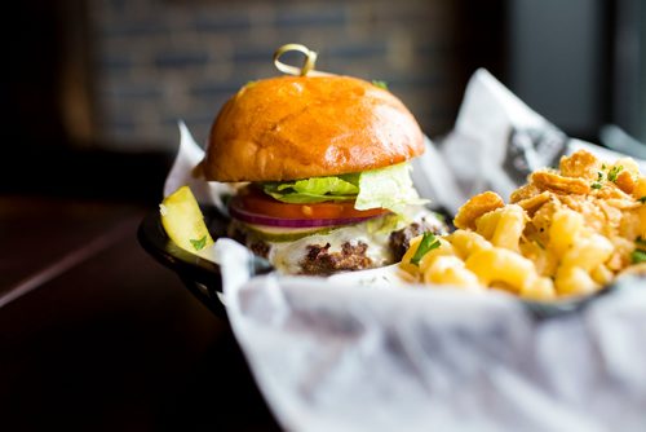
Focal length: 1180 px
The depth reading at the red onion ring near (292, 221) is 57.0 centimeters.
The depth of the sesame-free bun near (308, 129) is 55.5 centimeters.
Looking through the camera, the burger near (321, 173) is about 54.9 centimeters away.
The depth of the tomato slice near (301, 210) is 57.0 centimeters.
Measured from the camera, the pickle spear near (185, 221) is 52.2 centimeters away.
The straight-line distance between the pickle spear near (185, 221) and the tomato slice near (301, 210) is 7.0 centimeters.
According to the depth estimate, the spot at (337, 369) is 41.0 centimeters from the camera.
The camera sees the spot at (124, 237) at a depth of 66.8 centimeters.
